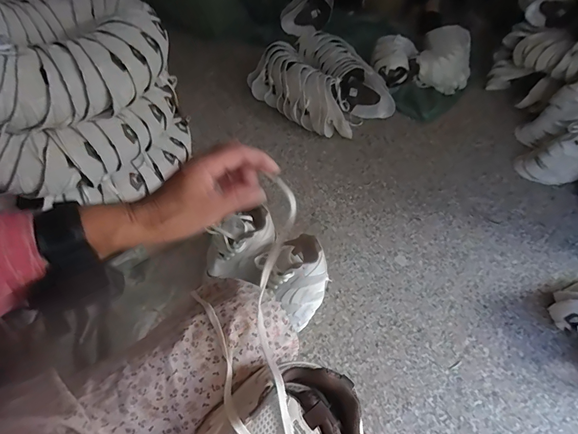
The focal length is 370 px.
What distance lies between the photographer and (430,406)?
0.793 m

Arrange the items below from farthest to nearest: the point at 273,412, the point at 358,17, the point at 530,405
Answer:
the point at 358,17, the point at 530,405, the point at 273,412

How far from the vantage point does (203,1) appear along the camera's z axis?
1.373m

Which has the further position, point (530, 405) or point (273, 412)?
point (530, 405)

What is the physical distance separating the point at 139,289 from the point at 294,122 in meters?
0.754

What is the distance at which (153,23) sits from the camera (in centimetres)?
73.3

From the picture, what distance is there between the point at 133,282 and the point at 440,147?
3.510 ft

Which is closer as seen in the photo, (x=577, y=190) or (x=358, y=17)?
(x=577, y=190)

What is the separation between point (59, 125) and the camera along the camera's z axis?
0.687m

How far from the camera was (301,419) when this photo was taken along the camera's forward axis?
34.5 centimetres

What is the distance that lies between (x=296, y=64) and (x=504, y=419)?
116.6cm

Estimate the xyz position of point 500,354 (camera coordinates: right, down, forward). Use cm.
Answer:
(50.3, 32.7, 87.3)

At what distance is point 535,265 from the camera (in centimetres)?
103.6

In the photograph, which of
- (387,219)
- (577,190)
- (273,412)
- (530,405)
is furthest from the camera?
(577,190)

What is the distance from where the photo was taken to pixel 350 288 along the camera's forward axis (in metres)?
0.942

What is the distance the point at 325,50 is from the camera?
1369mm

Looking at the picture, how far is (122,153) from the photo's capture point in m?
0.774

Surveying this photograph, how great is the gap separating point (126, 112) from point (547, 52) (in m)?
1.507

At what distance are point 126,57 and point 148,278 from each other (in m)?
0.515

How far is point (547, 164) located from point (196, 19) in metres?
1.338

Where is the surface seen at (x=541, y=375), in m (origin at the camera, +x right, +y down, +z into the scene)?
(0.589, 0.369, 0.853)

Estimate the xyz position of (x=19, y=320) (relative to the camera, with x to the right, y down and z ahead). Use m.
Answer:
(-0.607, 0.232, 0.828)
